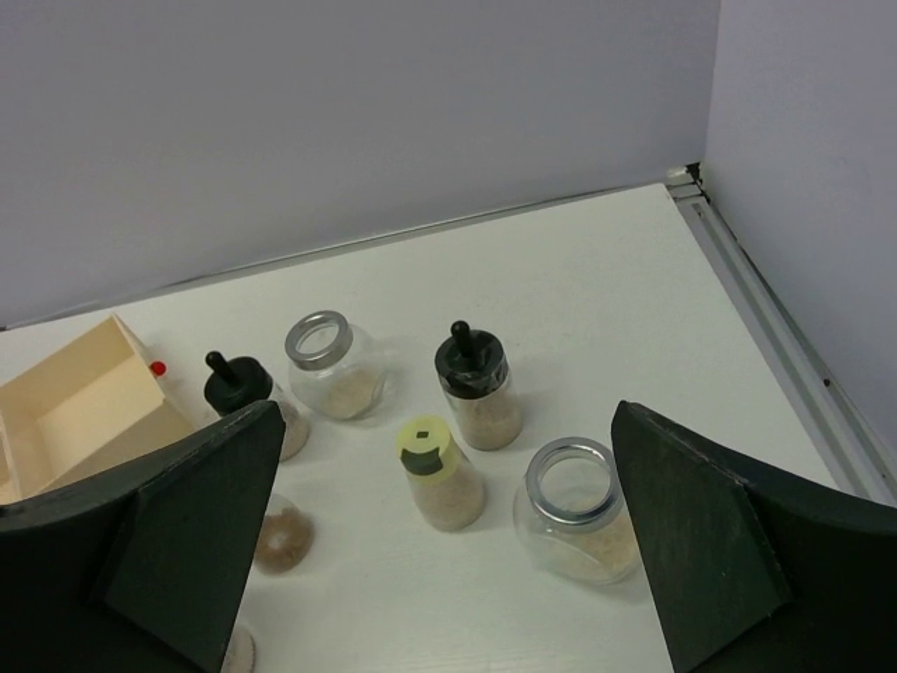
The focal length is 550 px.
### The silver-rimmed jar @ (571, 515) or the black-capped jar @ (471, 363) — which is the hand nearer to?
The silver-rimmed jar.

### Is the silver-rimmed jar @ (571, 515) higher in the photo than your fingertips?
No.

